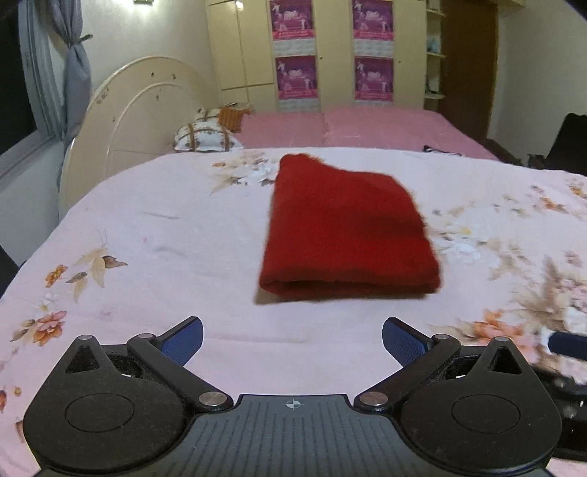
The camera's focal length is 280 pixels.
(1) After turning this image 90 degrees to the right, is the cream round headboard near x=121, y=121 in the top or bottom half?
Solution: Top.
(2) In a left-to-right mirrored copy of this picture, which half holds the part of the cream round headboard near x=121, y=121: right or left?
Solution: Right.
